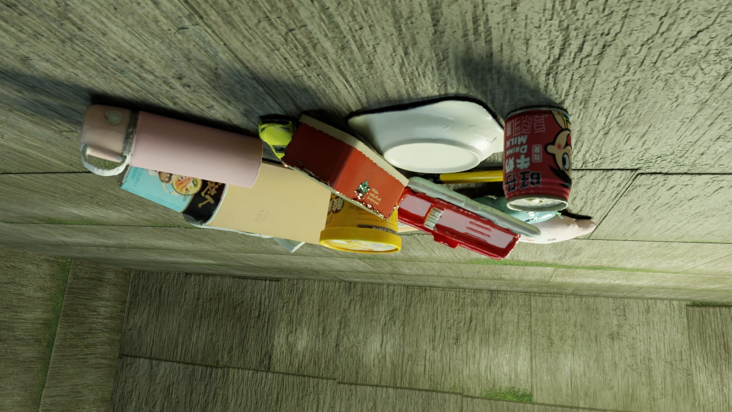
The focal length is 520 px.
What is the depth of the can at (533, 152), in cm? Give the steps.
Opposite edges: (538, 106), (537, 211)
Actual size parallel to the image plane ≈ 10.7 cm
Apparent size = √((538 - 537)² + (211 - 106)²) = 105 px
Depth = focal length · actual size / apparent size = 520 · 10.7 / 105 = 53.0 cm
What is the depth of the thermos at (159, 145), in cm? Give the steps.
Opposite edges: (80, 137), (261, 163)
Actual size parallel to the image plane ≈ 21.5 cm
Apparent size = √((261 - 80)² + (163 - 137)²) = 183 px
Depth = focal length · actual size / apparent size = 520 · 21.5 / 183 = 61.1 cm
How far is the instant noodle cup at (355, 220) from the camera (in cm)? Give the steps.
Opposite edges: (321, 230), (400, 248)
Actual size parallel to the image plane ≈ 11.9 cm
Apparent size = √((400 - 321)² + (248 - 230)²) = 81 px
Depth = focal length · actual size / apparent size = 520 · 11.9 / 81 = 76.4 cm
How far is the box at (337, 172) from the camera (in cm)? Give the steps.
Opposite edges: (292, 134), (401, 196)
Actual size parallel to the image plane ≈ 15.0 cm
Apparent size = √((401 - 292)² + (196 - 134)²) = 125 px
Depth = focal length · actual size / apparent size = 520 · 15.0 / 125 = 62.4 cm
